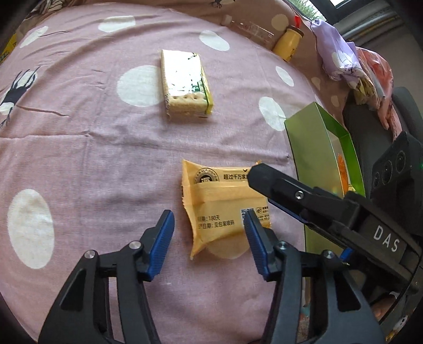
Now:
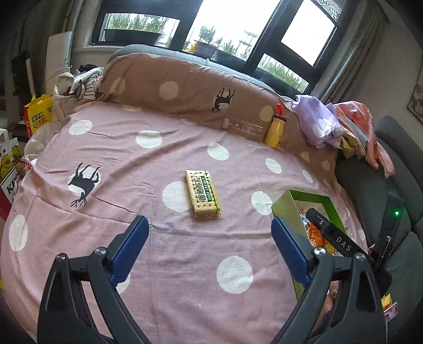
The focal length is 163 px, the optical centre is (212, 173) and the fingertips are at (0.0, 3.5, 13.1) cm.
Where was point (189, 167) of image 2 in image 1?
[169, 49]
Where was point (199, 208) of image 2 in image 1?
[176, 101]
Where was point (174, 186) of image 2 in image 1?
[140, 71]
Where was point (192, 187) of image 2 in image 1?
[168, 71]
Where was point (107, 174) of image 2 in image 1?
[44, 71]
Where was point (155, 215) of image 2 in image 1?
[98, 114]
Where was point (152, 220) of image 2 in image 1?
[91, 123]
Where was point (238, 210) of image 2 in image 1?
[241, 114]
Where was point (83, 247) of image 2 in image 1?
[1, 192]
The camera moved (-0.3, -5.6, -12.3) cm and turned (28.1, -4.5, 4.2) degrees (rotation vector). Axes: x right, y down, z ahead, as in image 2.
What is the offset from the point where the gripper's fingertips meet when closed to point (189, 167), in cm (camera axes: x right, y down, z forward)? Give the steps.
In image 1: (169, 49)
Lens distortion: too large to triangulate
Depth by eye ~ 37.6 cm
Right of the camera = (x - centre x) * depth / focal length = (189 - 212) * 37.6 / 163 = -5.3 cm
Down from the camera = (y - centre y) * depth / focal length = (167 - 173) * 37.6 / 163 = -1.4 cm
From the fingertips = (right, down, depth) - fingertips = (-5.3, -1.4, 37.6) - (0.0, 3.5, 13.1) = (-5.3, -4.9, 24.5) cm
If I closed now, would that point be between the fingertips? no
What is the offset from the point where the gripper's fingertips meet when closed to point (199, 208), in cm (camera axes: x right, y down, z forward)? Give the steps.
In image 1: (176, 101)
Lens distortion: too large to triangulate
Depth by eye ~ 29.2 cm
Right of the camera ~ -2.3 cm
Down from the camera ~ 6.5 cm
From the fingertips = (right, down, depth) - fingertips = (-2.3, 6.5, 29.2) - (0.0, 3.5, 13.1) = (-2.3, 3.0, 16.1) cm
If I closed now, would that point be between the fingertips? no
